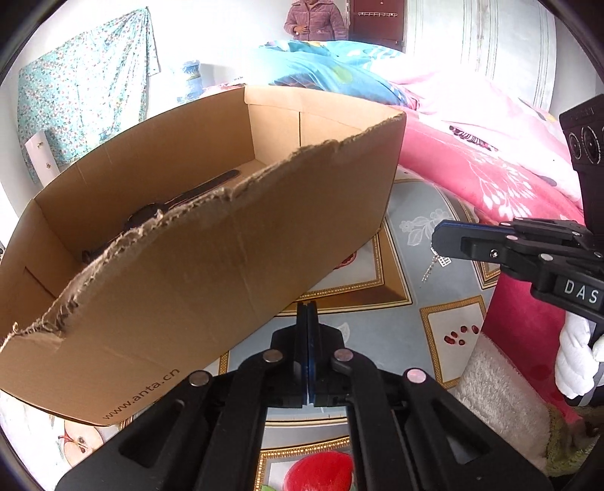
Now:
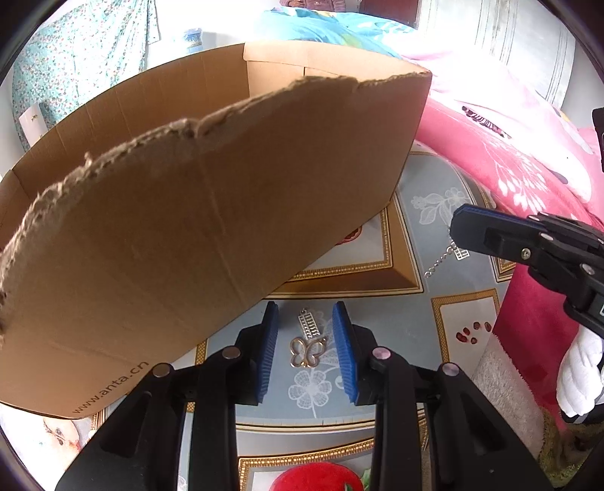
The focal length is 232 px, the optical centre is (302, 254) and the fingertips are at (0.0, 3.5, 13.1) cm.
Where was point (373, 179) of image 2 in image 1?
[360, 212]
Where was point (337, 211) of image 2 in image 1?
[332, 240]
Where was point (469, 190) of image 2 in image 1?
[452, 209]
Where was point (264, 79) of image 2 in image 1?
[264, 121]
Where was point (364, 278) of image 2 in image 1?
[360, 295]
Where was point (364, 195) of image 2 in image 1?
[355, 225]
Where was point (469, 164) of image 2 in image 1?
[454, 184]
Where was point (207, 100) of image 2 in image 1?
[214, 139]
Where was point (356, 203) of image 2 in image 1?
[350, 233]
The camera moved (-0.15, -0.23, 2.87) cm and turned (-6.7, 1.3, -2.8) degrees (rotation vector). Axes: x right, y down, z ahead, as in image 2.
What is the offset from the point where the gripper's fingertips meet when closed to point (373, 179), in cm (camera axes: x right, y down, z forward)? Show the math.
Same point in image 1: (360, 212)
Lens distortion: too large to triangulate
Depth ≈ 12.4 cm
Right of the camera ≈ 4.0 cm
Down from the camera ≈ -4.3 cm
Offset = (right, down, depth) - fingertips = (4.0, -4.3, 12.4) - (0.0, 3.5, 13.1) = (4.0, -7.8, -0.7) cm
Between the fingers? no
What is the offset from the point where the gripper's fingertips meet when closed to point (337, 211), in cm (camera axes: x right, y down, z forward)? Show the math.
Same point in image 1: (332, 240)
Lens distortion: small
With the camera's turn undone = (332, 240) rotated by (6.7, -1.3, 2.8) degrees = (328, 214)
Shift in x = 328 - 337 = -9 px, too small to triangulate
Depth ≈ 12.1 cm
Right of the camera = (x - centre x) * depth / focal length = (337 - 302) * 12.1 / 232 = 1.8 cm
Down from the camera = (y - centre y) * depth / focal length = (211 - 254) * 12.1 / 232 = -2.2 cm
Offset = (right, down, depth) - fingertips = (1.8, -2.2, 12.1) - (0.0, 3.5, 13.1) = (1.8, -5.7, -1.0) cm
Between the fingers? no
